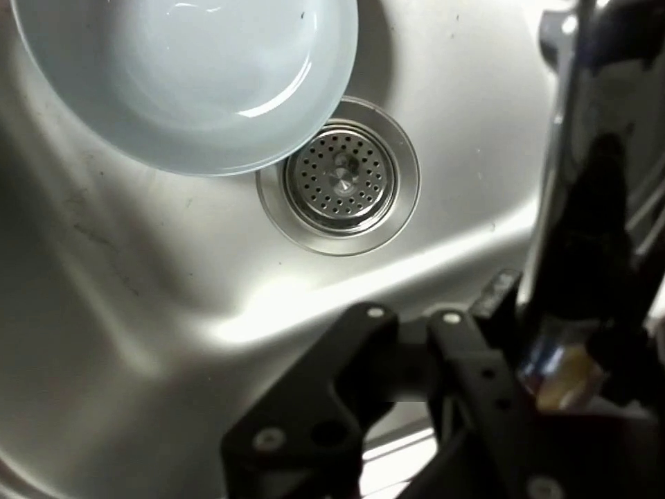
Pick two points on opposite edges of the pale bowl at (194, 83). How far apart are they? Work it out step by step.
Actual size ≈ 18.1 cm
Opposite edges: (52, 88), (346, 88)
Size in the image = 346 − 52 = 294 px
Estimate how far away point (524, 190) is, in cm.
40.1
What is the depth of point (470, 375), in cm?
9.8
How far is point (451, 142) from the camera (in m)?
0.385
